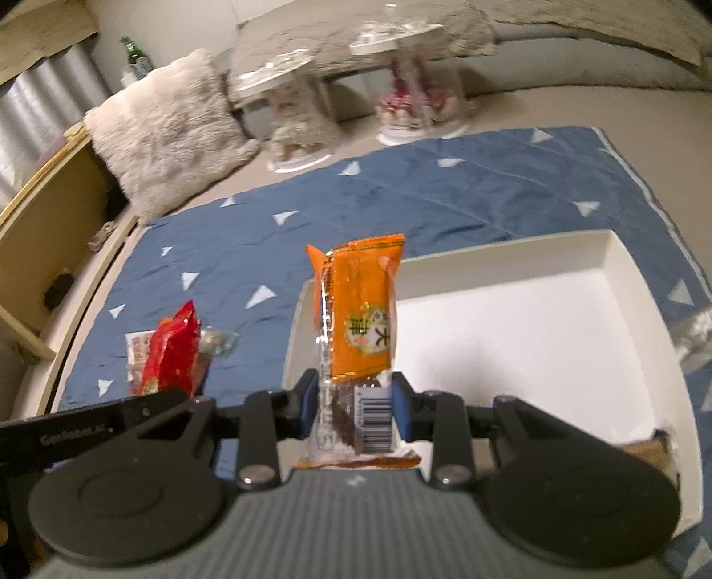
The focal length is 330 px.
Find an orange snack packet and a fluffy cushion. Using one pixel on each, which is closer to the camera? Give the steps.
Orange snack packet: at (354, 276), depth ≈ 13.8 cm
Fluffy cushion: at (167, 135), depth ≈ 61.1 cm
Comparison: 13.8 < 61.1
Closer to the camera: orange snack packet
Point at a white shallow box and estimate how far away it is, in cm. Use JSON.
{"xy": [555, 322], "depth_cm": 27.1}
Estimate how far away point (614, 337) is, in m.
0.237
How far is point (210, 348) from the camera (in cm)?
39.3
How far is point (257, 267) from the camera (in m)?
0.469
